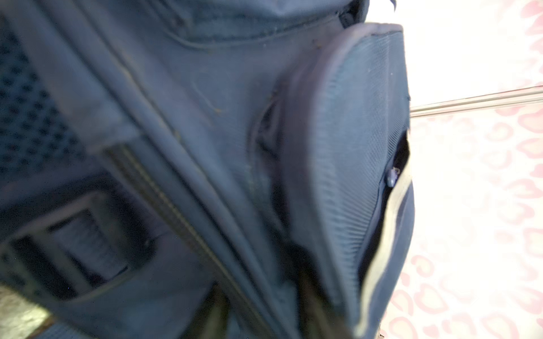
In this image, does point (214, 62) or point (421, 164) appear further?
point (421, 164)

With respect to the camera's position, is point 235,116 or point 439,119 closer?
point 235,116

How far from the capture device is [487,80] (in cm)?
54.6

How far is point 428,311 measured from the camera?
0.555 meters

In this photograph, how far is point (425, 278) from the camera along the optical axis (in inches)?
22.86

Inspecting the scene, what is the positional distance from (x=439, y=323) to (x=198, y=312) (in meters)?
0.790

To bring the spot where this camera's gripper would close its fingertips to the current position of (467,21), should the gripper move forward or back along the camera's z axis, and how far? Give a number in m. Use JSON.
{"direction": "forward", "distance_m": 0.337}

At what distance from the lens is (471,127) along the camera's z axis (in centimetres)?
61.3

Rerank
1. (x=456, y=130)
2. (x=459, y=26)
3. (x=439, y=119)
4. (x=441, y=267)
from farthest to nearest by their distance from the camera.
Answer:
(x=439, y=119) > (x=456, y=130) > (x=441, y=267) > (x=459, y=26)

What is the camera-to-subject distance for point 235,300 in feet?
0.209

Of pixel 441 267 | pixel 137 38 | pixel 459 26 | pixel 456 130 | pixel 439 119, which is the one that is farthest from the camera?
pixel 439 119

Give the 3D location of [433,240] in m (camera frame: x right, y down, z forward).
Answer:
(0.531, 0.209, 0.593)

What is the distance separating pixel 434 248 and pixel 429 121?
0.413 m

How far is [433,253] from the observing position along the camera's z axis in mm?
585

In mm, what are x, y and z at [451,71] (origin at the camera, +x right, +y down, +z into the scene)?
(538, -265, 545)

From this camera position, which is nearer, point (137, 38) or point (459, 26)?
point (137, 38)

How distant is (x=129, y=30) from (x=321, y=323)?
0.095 metres

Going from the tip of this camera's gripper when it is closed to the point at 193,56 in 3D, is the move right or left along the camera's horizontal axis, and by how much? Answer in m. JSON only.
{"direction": "left", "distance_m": 0.019}

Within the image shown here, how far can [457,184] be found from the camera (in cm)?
59.6

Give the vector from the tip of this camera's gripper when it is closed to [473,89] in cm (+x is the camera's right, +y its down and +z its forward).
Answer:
(64.4, -28.1, 48.8)

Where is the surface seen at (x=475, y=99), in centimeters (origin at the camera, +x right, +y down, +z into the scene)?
(67.2, -20.9, 60.3)

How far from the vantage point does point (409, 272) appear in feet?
1.990

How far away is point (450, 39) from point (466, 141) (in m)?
0.319

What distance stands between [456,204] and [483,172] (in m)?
0.113

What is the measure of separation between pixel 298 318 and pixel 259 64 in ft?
0.259

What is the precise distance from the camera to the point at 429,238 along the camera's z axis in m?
0.601

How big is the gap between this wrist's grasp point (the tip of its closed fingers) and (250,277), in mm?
33
